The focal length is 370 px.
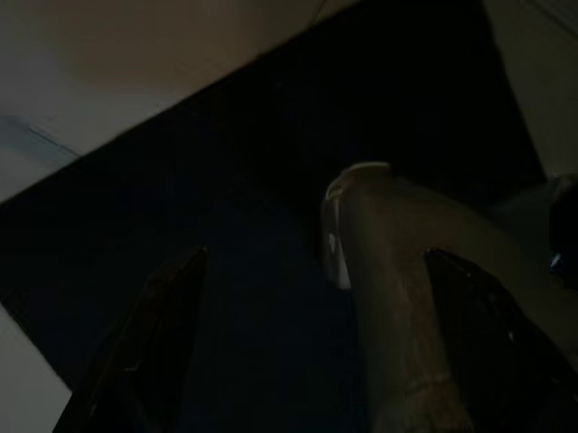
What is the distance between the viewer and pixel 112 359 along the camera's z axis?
2.58 inches

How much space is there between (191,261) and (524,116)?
0.706m

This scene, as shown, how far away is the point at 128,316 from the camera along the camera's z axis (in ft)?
0.244

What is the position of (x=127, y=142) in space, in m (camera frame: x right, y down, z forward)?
(-0.261, -0.117, 0.585)

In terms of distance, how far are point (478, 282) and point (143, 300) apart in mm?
76

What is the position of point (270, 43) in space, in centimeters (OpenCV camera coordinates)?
(-3.4, -26.8, 57.4)

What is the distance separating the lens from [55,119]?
0.562m

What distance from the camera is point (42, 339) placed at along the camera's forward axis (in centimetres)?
61.7

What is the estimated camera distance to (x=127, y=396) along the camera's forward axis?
6.5 centimetres

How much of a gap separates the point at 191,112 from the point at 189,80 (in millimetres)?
48

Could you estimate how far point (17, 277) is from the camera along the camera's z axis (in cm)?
60.1

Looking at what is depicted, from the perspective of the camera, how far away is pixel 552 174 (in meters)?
0.650

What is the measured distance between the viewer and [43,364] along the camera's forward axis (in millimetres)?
622

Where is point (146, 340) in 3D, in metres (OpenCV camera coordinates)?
(-0.028, 0.024, 0.070)

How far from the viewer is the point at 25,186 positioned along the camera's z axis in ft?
1.871
